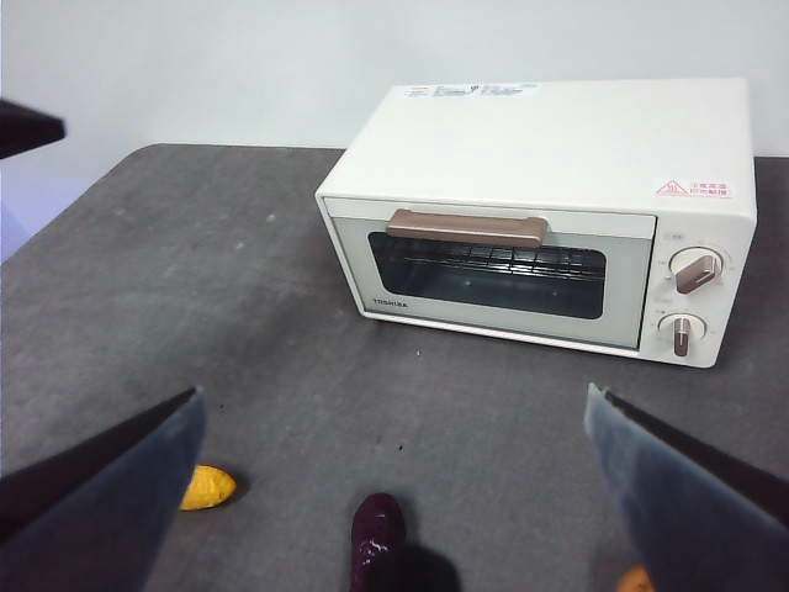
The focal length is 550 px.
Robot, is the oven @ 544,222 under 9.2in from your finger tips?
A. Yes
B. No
B
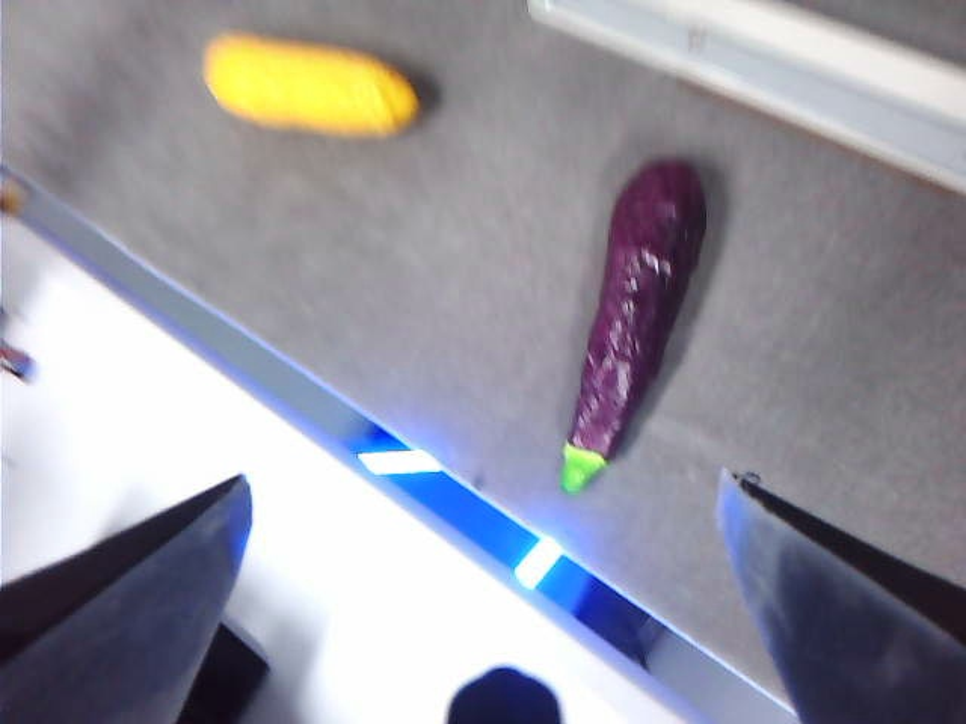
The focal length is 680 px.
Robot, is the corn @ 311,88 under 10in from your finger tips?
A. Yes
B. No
B
